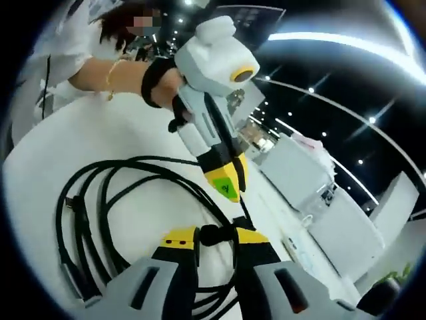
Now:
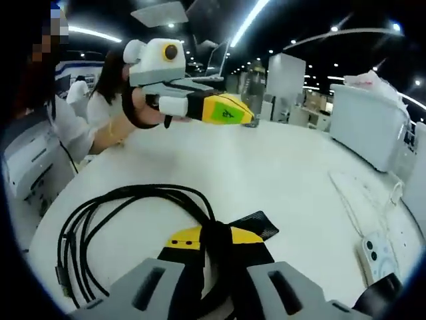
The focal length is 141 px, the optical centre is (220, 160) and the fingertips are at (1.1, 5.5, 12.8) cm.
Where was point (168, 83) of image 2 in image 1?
[209, 97]
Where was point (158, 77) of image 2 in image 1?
[207, 86]
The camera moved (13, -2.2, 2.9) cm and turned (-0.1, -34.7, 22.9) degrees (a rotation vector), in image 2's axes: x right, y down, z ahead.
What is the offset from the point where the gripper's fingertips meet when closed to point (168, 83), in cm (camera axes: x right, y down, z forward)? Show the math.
Same point in image 1: (209, 97)
Lens distortion: significant, but it mostly cancels in the depth
Corrected for the turn = (209, 97) rotated by (0.1, 34.7, -22.9) degrees = (271, 83)
Shift in x = 271 - 168 = 103 px
Pixels from centre = 271 - 220 = 51 px
Depth = (focal length * move right - pixels from centre * move ahead) / shift = (141 * 13 - 51 * 2.9) / 103 = (1833 - 147.9) / 103 = 1685.1 / 103 = 16.4 cm
Right of the camera ≈ -7.1 cm
Down from the camera ≈ -10.7 cm
Offset = (right, down, depth) - fingertips = (-7.1, -10.7, 16.4) - (1.1, 5.5, 12.8) = (-8.2, -16.2, 3.6) cm
If I closed now, would that point be between the fingertips? no
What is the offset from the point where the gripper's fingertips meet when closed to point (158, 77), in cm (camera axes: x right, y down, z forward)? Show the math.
Same point in image 1: (207, 86)
Lens distortion: too large to triangulate
Estimated depth ≈ 14.5 cm
Right of the camera ≈ -8.0 cm
Down from the camera ≈ -10.7 cm
Offset = (right, down, depth) - fingertips = (-8.0, -10.7, 14.5) - (1.1, 5.5, 12.8) = (-9.1, -16.2, 1.7) cm
If I closed now, would that point be between the fingertips? no
